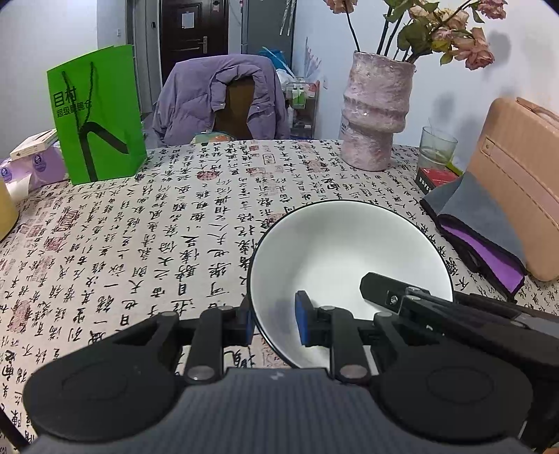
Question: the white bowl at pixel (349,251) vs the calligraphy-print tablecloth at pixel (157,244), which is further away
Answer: the calligraphy-print tablecloth

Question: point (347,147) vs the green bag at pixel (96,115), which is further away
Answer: point (347,147)

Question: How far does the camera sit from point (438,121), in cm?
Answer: 67 centimeters

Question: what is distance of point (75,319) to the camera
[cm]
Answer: 23 centimeters

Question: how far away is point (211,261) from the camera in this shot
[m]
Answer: 0.32 meters

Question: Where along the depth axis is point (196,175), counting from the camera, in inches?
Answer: 19 inches

